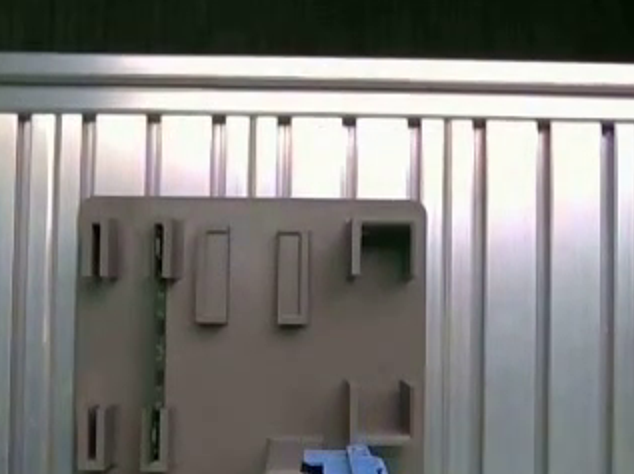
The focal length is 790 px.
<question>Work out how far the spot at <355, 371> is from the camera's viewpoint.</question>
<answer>The camera is 462 mm from the spot at <355, 371>.</answer>
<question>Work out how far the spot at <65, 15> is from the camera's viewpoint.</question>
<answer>The camera is 1292 mm from the spot at <65, 15>.</answer>
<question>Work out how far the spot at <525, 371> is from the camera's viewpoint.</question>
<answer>The camera is 475 mm from the spot at <525, 371>.</answer>
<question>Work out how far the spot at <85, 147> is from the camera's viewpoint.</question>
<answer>The camera is 482 mm from the spot at <85, 147>.</answer>
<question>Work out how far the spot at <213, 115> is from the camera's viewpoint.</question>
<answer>The camera is 485 mm from the spot at <213, 115>.</answer>
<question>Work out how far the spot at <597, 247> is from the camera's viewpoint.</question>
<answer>The camera is 482 mm from the spot at <597, 247>.</answer>
